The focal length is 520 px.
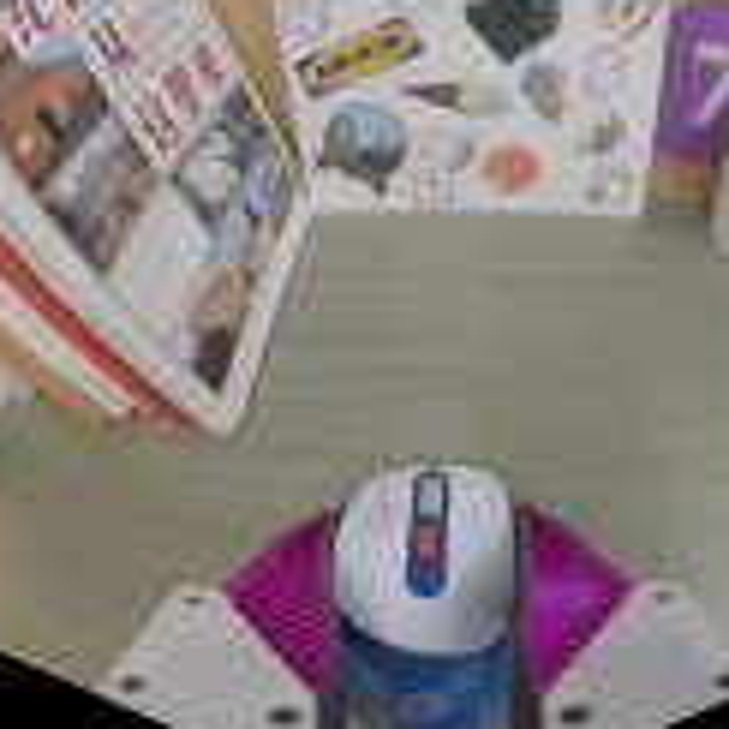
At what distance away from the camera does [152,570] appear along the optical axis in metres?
0.220

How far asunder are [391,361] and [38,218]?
175mm

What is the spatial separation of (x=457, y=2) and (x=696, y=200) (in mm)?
205

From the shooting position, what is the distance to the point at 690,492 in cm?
19.5

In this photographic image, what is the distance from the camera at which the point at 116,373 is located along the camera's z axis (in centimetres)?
21.9

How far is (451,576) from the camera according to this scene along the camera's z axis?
11.9cm

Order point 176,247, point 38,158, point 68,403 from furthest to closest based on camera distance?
point 68,403, point 176,247, point 38,158

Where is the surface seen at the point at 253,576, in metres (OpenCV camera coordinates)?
(-0.026, 0.050, 0.113)

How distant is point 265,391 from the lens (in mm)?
263

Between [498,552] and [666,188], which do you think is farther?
[666,188]

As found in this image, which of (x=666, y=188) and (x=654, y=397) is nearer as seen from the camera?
(x=654, y=397)

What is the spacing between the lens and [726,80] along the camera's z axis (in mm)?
212

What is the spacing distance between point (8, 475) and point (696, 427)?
38.0 centimetres

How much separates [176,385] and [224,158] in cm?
11.7

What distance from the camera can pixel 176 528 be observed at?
0.230m

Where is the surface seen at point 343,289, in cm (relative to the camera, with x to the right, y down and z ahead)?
(-1.2, -4.1, 29.0)

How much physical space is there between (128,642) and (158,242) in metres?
0.184

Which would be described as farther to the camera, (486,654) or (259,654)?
(486,654)

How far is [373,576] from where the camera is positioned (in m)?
0.121

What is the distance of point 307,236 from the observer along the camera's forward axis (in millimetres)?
318

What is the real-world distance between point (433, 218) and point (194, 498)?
0.691ft

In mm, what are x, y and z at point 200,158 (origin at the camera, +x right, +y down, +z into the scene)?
(-81, -96, 228)

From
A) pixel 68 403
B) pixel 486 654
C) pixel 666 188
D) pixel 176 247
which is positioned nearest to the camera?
pixel 486 654
